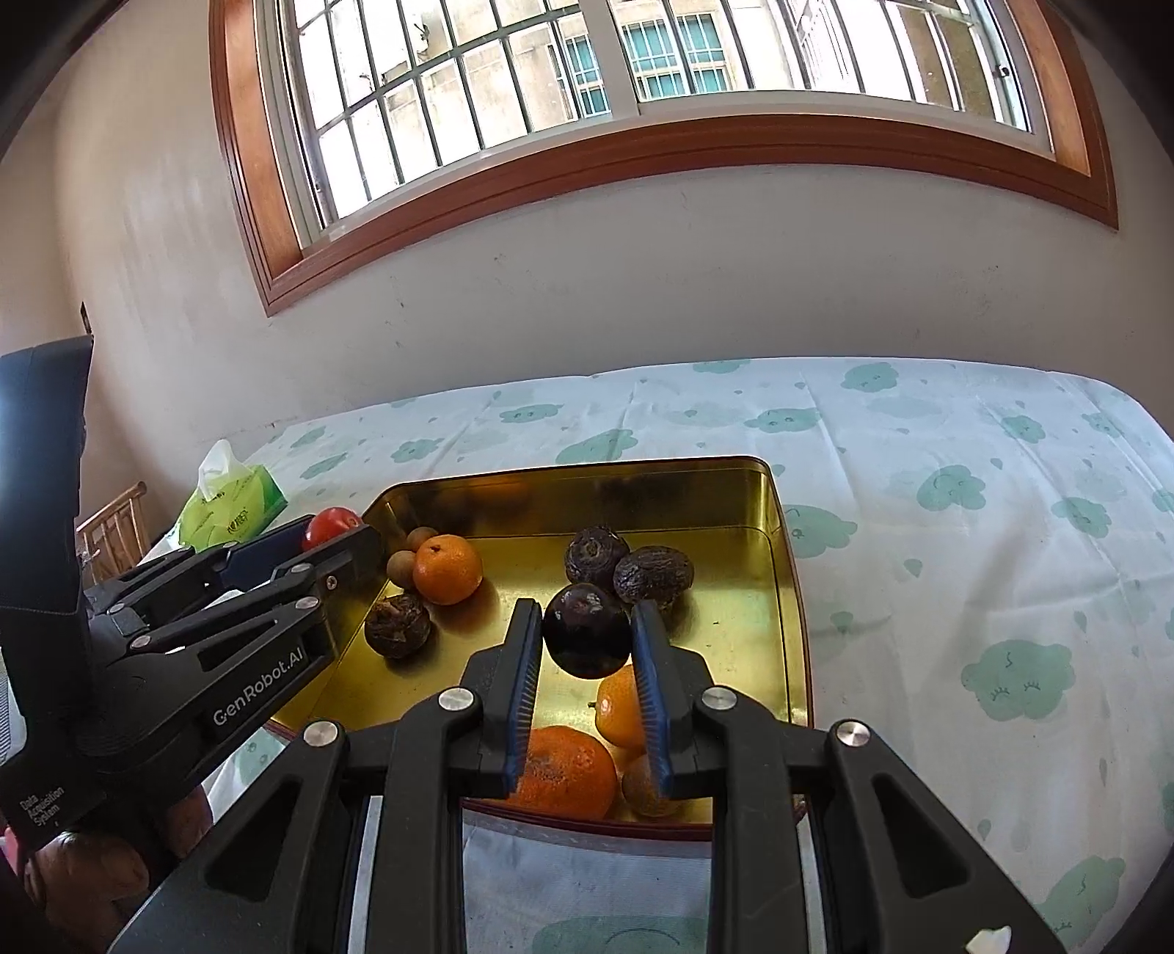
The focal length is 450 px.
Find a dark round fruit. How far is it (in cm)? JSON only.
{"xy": [585, 621], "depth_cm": 11.3}
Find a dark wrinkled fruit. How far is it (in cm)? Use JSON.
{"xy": [397, 624], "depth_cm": 22.1}
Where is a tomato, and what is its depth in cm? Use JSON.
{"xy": [332, 521], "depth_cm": 17.4}
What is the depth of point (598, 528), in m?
0.241
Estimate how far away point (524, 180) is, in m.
0.484
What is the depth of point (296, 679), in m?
0.092
